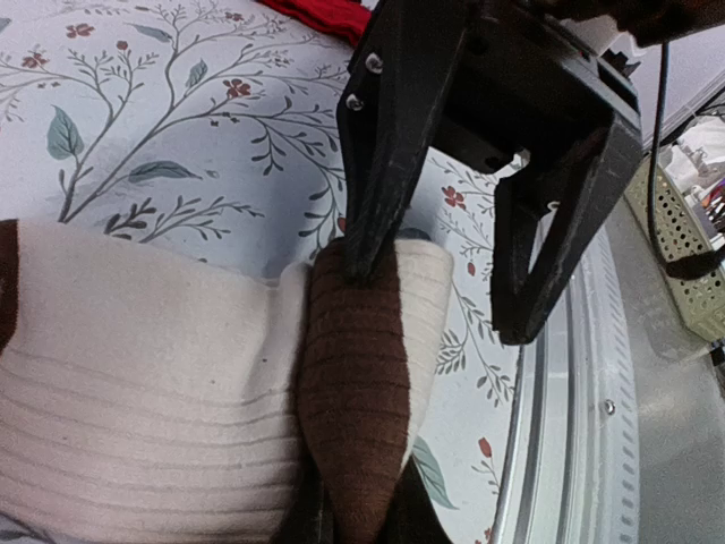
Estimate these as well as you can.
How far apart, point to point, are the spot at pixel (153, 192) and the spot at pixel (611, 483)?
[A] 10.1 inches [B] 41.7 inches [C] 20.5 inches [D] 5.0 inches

A

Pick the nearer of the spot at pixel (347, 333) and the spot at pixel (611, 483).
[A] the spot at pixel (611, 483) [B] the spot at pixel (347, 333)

B

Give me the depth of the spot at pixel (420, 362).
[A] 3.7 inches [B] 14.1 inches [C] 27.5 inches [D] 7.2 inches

A

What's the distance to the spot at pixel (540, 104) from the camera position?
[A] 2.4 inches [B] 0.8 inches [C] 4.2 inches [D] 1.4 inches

C

